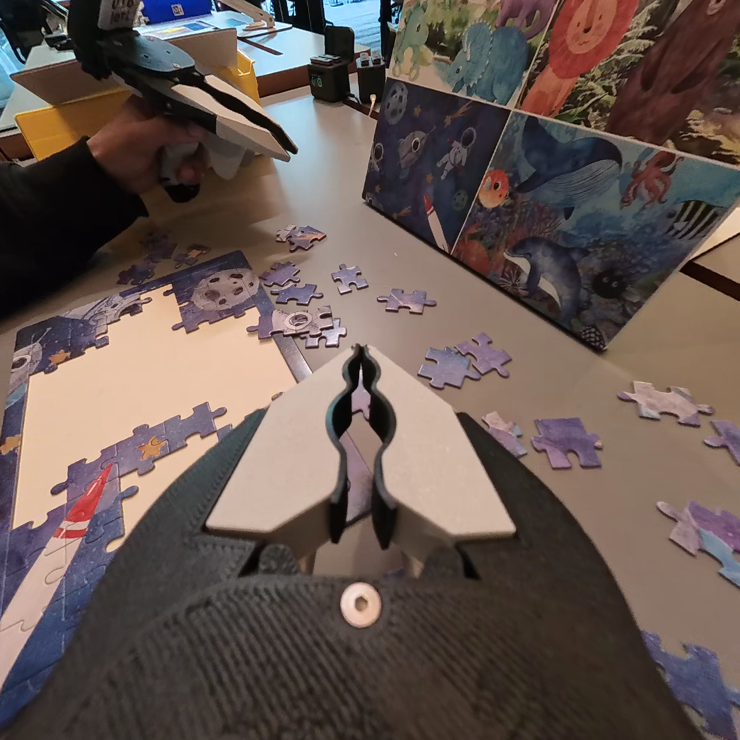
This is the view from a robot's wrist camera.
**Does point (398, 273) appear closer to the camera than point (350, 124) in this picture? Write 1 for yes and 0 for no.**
1

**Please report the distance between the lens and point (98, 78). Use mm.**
300

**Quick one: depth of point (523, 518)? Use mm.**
66

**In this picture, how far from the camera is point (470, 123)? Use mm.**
274

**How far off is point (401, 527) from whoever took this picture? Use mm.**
71

